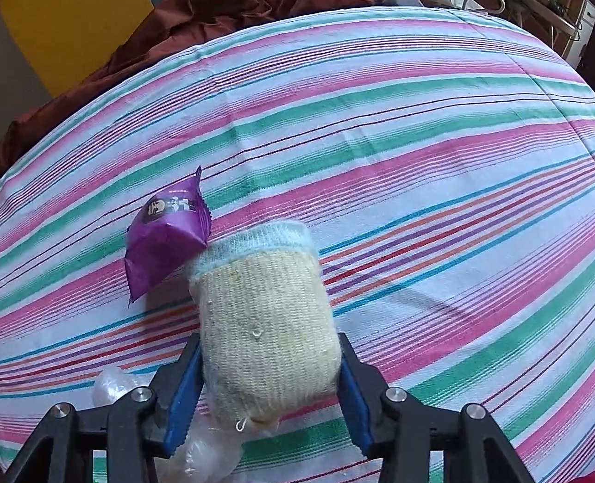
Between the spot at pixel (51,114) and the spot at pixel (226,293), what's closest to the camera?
the spot at pixel (226,293)
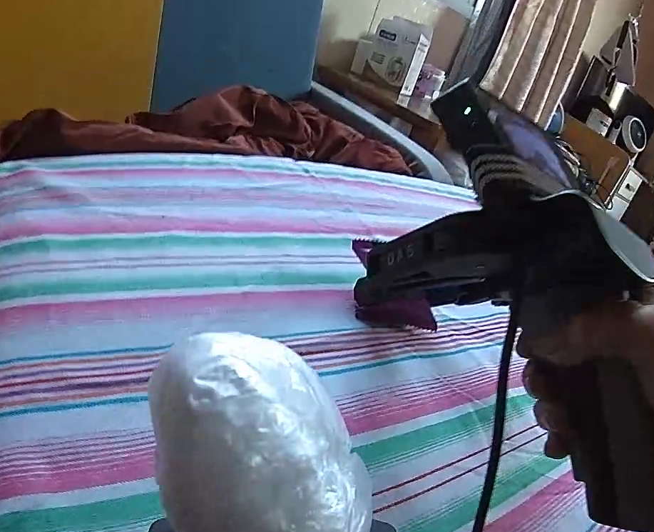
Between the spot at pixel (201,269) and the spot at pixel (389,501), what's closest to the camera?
the spot at pixel (389,501)
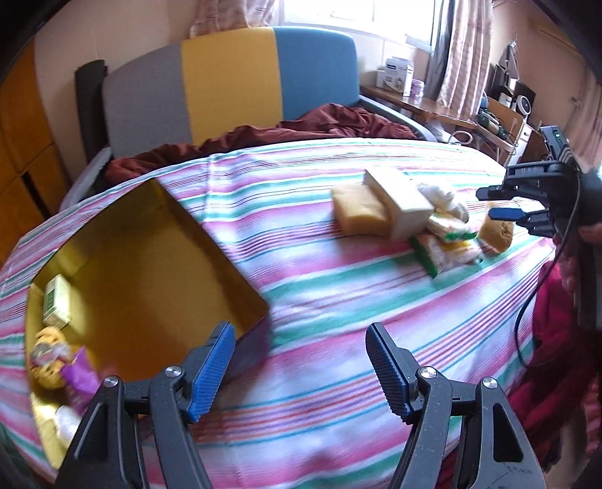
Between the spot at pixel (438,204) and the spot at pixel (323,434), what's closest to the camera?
the spot at pixel (323,434)
